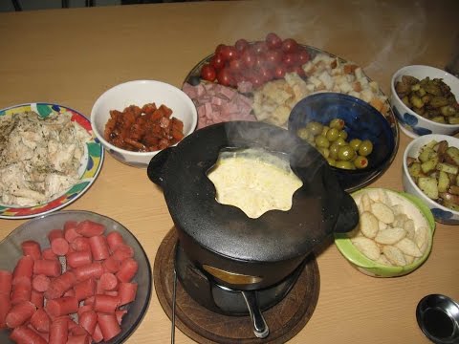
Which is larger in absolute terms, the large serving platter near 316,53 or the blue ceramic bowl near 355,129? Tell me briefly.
That would be the large serving platter.
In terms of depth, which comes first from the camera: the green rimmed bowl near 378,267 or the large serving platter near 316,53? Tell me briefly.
The green rimmed bowl is nearer.
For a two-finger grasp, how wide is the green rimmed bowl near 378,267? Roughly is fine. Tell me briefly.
Close to 13 cm.
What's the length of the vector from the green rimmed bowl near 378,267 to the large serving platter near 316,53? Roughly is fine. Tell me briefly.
It comes to 45 cm.
